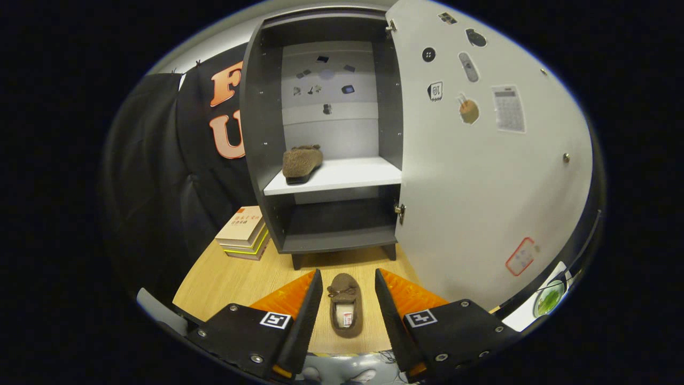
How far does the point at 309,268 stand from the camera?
321 millimetres

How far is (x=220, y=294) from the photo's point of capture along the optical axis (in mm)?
228
